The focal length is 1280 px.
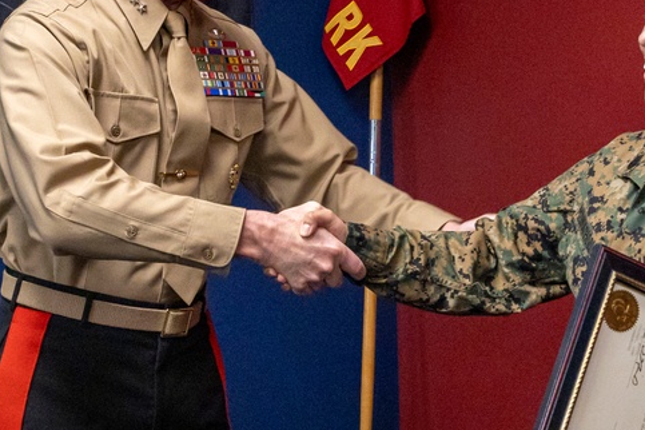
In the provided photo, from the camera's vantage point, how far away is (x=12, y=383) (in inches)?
86.4

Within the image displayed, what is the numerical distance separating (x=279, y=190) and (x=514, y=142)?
38.7 inches

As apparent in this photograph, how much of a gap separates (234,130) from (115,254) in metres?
0.42

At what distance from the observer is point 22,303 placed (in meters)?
2.23

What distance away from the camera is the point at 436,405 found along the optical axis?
3.81 meters

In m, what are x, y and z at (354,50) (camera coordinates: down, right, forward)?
(-0.48, 0.09, 3.74)

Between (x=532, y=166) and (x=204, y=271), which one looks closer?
(x=204, y=271)

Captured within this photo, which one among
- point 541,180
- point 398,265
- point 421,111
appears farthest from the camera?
point 421,111

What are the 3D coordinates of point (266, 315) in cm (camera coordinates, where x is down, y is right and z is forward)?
(30, -17, 387)

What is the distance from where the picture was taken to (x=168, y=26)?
90.6 inches

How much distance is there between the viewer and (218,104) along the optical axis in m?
2.33

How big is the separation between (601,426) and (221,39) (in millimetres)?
1193

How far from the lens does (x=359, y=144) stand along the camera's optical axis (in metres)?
4.00

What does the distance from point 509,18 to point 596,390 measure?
6.43 ft

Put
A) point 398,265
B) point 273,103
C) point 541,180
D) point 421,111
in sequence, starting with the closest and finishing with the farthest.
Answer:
point 398,265, point 273,103, point 541,180, point 421,111

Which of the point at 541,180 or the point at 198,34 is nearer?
the point at 198,34

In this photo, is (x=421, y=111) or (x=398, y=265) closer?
(x=398, y=265)

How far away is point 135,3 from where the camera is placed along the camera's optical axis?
89.3 inches

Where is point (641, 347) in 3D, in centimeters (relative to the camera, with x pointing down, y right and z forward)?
(16, 39, 154)

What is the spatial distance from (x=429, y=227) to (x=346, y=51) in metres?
1.45

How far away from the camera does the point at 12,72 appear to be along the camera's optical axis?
2124 mm

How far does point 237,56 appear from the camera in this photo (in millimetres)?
2425

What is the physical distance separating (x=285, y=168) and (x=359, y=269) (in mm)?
588
